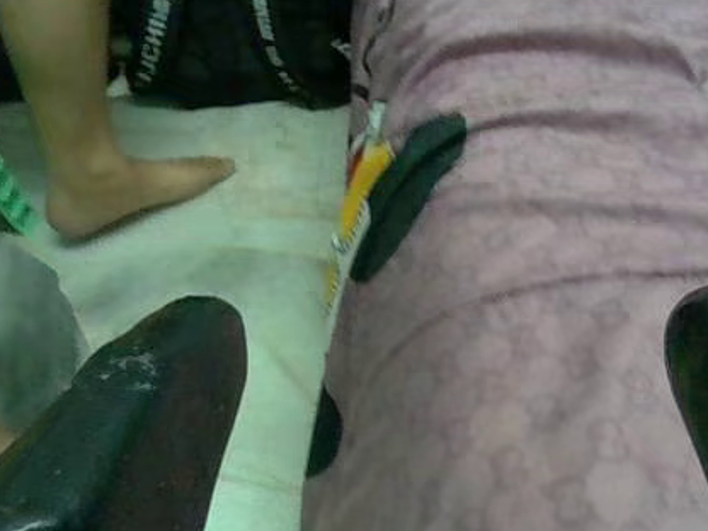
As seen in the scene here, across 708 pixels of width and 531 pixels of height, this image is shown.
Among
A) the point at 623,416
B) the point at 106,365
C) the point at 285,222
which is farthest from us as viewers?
the point at 285,222

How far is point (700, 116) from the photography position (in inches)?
12.57

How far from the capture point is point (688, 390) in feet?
0.300

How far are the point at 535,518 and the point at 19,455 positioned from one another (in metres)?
0.168

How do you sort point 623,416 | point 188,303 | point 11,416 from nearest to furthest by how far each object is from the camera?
point 188,303
point 623,416
point 11,416

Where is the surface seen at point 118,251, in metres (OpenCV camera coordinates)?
(-0.292, -0.017, 0.888)

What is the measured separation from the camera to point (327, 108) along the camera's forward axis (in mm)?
1051

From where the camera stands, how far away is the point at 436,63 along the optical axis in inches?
15.94

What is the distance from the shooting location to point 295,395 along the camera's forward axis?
0.733 meters

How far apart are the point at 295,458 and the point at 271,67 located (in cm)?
57.4

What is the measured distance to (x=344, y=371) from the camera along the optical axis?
37.7cm

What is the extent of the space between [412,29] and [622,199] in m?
0.217

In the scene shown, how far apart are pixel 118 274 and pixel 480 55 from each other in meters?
0.609

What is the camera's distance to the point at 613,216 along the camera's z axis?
28.5 centimetres

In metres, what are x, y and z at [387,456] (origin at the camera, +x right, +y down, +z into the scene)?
(0.013, 0.076, 0.269)

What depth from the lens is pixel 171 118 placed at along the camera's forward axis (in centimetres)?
104.4

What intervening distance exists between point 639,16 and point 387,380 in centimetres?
25.7

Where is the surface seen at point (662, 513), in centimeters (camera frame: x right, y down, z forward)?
(8.8, 7.1, 18.6)

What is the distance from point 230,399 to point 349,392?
263 millimetres

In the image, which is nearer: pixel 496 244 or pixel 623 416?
pixel 623 416

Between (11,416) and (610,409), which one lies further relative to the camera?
(11,416)

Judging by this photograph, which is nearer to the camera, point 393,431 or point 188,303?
point 188,303

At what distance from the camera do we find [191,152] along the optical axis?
0.994 m
